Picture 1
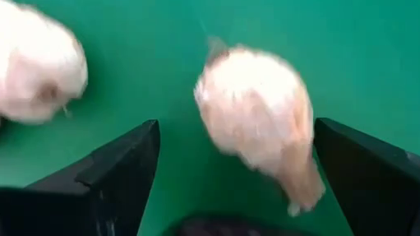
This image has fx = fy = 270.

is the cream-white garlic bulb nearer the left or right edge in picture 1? Left
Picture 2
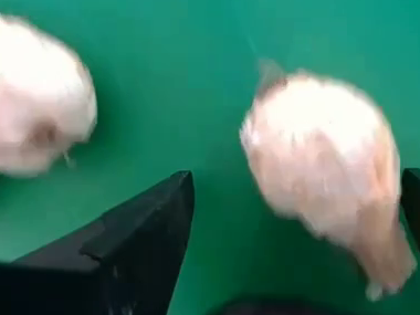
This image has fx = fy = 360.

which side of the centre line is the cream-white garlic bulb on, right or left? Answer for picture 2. Left
